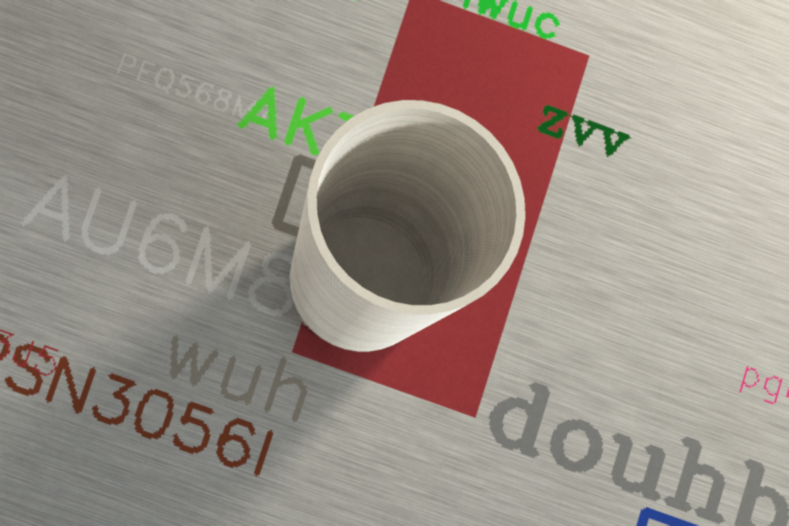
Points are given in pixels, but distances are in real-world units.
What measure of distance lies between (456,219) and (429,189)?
1.4 centimetres

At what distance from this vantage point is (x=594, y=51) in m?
1.305

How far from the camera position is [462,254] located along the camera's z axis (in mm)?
1226

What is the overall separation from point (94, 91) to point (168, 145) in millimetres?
33

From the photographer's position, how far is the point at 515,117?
50.89 inches

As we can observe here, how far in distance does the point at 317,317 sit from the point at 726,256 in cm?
16.2

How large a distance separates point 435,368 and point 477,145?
0.112 meters

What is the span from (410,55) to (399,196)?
0.228 ft

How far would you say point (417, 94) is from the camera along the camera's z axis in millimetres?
1288

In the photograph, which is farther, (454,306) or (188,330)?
(188,330)

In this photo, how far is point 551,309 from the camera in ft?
4.190

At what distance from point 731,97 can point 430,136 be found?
0.535ft

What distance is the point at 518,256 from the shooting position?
4.198ft

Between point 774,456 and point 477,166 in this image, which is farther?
point 774,456

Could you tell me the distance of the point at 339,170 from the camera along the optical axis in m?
1.205

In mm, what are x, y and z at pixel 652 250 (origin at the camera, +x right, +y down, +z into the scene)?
(94, -5, 1290)

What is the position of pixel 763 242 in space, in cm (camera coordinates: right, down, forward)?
(13.5, -0.8, 129.9)

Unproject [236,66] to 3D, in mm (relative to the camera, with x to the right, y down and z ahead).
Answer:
(-57, -71, 1277)

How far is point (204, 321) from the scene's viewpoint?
1252 millimetres

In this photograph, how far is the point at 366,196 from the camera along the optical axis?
49.15 inches
